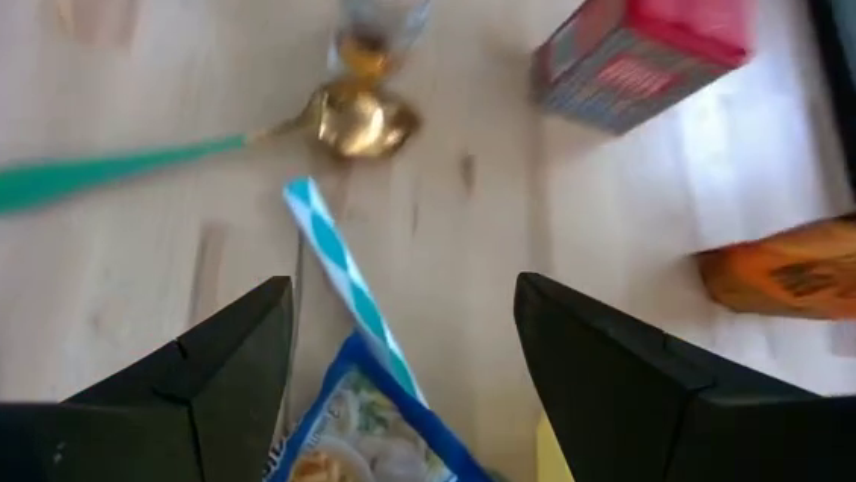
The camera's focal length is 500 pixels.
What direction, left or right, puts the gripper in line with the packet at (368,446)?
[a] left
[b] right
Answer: [a] left
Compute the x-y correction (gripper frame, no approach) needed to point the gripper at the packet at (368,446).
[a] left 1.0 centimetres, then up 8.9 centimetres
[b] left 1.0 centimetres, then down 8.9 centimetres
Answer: [b] left 1.0 centimetres, then down 8.9 centimetres
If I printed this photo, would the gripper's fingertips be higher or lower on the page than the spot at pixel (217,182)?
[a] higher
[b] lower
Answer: [b] lower
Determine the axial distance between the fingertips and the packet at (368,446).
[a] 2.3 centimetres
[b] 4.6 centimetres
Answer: [b] 4.6 centimetres
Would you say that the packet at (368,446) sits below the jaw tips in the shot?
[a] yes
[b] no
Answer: [a] yes
